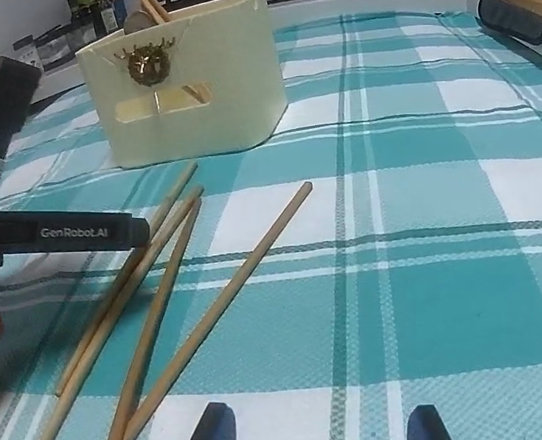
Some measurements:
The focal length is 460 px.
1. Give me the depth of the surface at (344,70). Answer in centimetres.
Maybe 52.5 centimetres.
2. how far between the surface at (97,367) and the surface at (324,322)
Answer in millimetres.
Looks like 116 millimetres.
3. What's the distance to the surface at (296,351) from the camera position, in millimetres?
I'd say 189 millimetres.
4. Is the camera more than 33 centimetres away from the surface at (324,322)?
no
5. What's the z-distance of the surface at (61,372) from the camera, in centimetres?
Roughly 21.1 centimetres from the viewpoint.
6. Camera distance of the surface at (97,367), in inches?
8.2 inches from the camera.
